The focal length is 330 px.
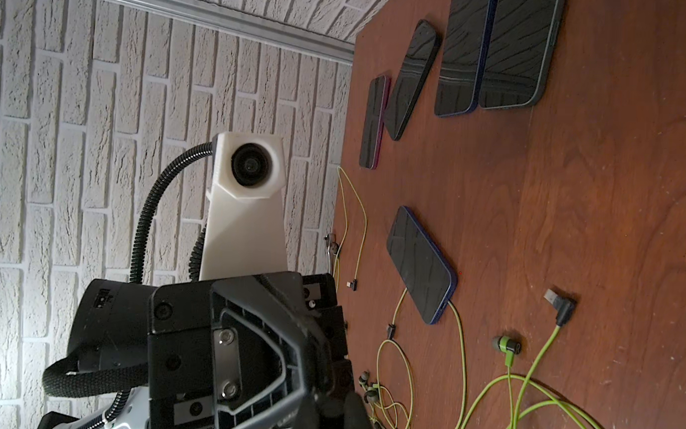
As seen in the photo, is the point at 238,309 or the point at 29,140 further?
the point at 29,140

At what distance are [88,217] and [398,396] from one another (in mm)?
676

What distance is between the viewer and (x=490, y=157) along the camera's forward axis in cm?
32.5

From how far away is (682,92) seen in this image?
0.631ft

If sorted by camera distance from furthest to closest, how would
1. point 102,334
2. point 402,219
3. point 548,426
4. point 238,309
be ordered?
point 402,219 > point 548,426 > point 102,334 > point 238,309

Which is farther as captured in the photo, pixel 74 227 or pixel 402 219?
pixel 74 227

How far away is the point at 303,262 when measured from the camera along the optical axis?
2.656ft

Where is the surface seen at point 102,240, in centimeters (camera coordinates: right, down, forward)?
(-50.4, 5.2, 68.5)

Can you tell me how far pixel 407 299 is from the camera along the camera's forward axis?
1.451 feet

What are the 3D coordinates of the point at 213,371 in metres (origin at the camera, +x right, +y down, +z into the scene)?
(-0.064, 0.072, 0.161)

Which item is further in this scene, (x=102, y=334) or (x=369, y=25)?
(x=369, y=25)

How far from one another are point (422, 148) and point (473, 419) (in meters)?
0.289

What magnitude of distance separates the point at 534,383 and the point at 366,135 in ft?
1.443

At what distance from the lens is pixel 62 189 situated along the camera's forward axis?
0.658 metres

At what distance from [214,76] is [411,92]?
0.467 meters

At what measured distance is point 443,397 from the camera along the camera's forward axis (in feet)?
1.155

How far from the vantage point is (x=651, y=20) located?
0.690 ft

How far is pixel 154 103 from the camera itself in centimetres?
69.4

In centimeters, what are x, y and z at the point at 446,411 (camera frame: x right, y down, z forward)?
(10.7, 19.0, 34.6)

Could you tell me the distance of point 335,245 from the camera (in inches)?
28.79

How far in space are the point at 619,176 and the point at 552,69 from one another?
0.331 feet

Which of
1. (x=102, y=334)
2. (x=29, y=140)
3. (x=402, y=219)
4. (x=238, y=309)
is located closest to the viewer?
(x=238, y=309)

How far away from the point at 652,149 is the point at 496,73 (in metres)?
0.152
